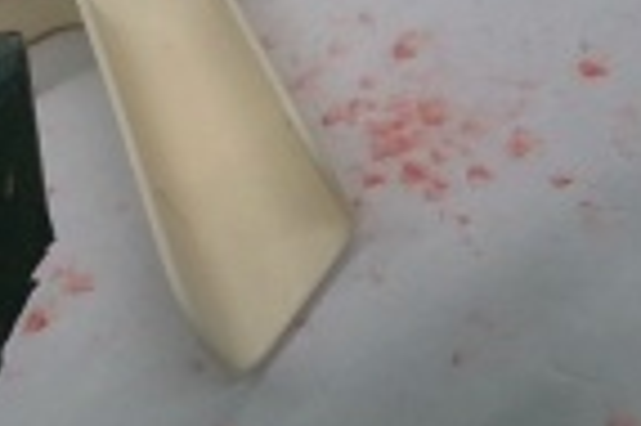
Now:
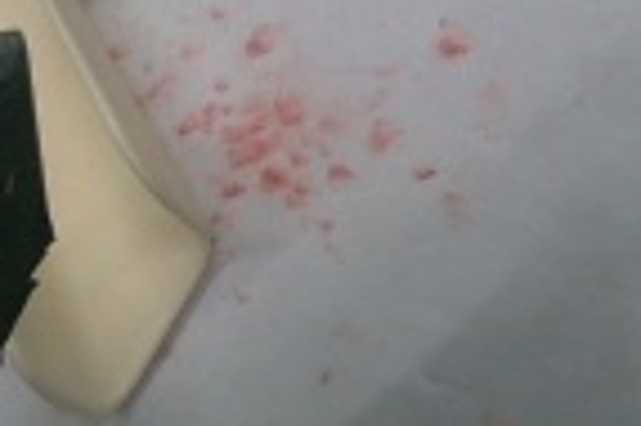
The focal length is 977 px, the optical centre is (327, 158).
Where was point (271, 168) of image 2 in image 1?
[411, 162]
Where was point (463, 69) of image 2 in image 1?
[602, 90]
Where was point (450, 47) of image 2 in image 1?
[590, 68]
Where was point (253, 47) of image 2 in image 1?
[399, 50]
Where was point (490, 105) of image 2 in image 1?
[627, 125]
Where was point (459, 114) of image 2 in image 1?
[597, 130]
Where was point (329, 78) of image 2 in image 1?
[472, 86]
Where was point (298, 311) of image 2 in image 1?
[432, 296]
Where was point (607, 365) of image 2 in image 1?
out of view
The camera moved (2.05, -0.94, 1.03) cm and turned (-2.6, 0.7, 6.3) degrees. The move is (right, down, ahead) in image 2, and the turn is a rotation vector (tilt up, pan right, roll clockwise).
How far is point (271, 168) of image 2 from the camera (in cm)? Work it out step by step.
In image 1: (411, 162)
Lens distortion: small
With the camera's turn undone = (411, 162) rotated by (2.6, -0.7, -6.3) degrees = (397, 109)
Shift in x = 397 - 271 = 126 px
Pixels from centre = 397 - 327 = 70 px
Depth = (focal length * move right - pixels from centre * move ahead) / shift = (977 * 2.05 - 70 * 1.03) / 126 = (2002.85 - 72.1) / 126 = 1930.75 / 126 = 15.3 cm
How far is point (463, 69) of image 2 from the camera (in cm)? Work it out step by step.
In image 1: (602, 90)
Lens distortion: small
With the camera's turn undone = (602, 90) rotated by (2.6, -0.7, -6.3) degrees = (579, 16)
Shift in x = 579 - 463 = 116 px
Pixels from centre = 579 - 327 = 252 px
Depth = (focal length * move right - pixels from centre * move ahead) / shift = (977 * 2.05 - 252 * 1.03) / 116 = (2002.85 - 259.56) / 116 = 1743.29 / 116 = 15.0 cm
